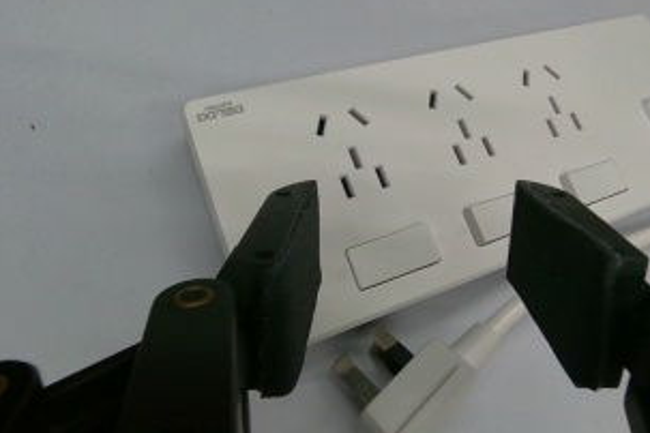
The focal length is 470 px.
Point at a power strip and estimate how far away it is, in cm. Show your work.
Pixel: (445, 161)
Edge pixels: (431, 55), (500, 267)
Apparent size = sqrt((500 - 431)^2 + (267 - 55)^2) = 223 px
Physical size ≈ 8.4 cm
Depth = focal length * physical size / apparent size = 470 * 8.4 / 223 = 17.7 cm
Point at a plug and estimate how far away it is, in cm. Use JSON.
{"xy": [412, 386], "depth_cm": 13.1}
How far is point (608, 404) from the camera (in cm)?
18.0
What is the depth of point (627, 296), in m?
0.077
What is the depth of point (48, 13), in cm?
17.0
